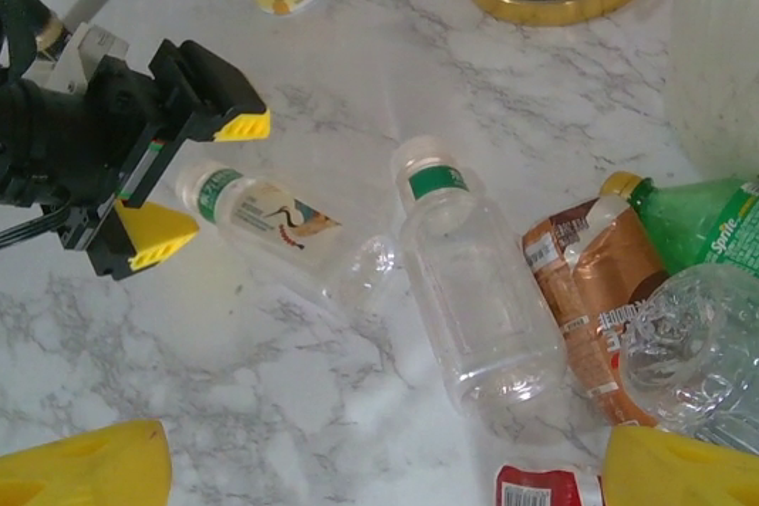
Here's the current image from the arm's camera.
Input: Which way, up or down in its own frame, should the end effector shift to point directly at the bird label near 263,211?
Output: Down.
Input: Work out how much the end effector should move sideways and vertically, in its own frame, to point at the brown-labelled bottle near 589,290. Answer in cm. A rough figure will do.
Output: 9 cm right, 6 cm down.
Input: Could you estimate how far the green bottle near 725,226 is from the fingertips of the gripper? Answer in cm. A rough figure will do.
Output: 22 cm.
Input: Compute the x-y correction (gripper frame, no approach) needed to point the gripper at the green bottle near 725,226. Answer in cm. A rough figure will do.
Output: 15 cm right, 3 cm down.
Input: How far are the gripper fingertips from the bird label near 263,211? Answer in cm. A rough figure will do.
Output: 25 cm.
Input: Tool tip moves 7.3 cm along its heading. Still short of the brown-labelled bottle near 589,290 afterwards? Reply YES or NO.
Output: YES.
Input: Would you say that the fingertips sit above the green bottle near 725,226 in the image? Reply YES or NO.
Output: NO.
